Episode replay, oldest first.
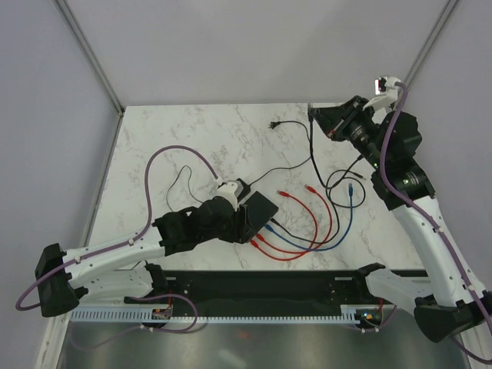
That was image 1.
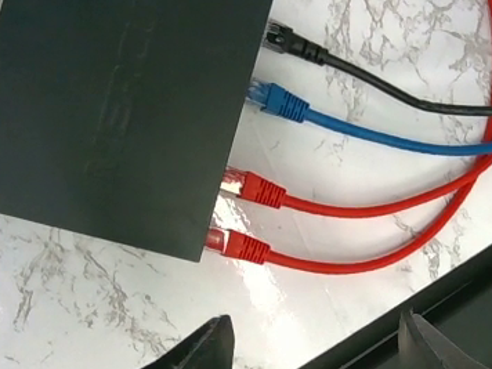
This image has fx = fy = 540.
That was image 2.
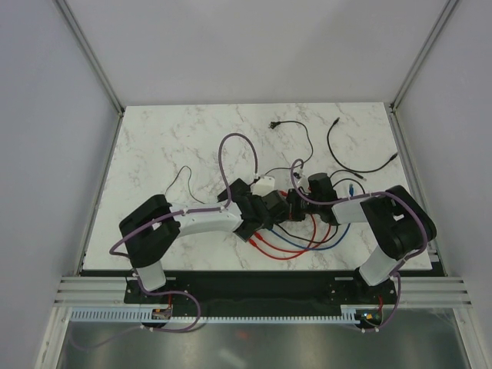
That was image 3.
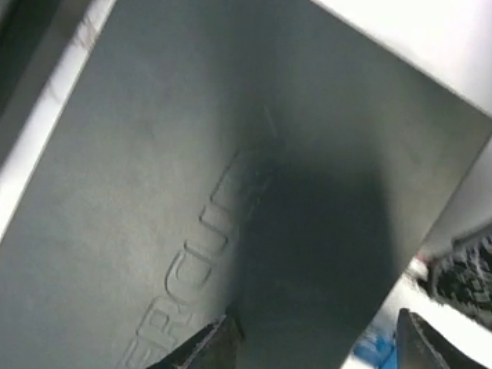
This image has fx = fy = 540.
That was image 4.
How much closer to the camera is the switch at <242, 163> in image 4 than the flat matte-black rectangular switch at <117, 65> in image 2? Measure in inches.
3.1 inches
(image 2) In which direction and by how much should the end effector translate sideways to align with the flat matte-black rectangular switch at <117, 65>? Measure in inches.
left by 3.2 inches
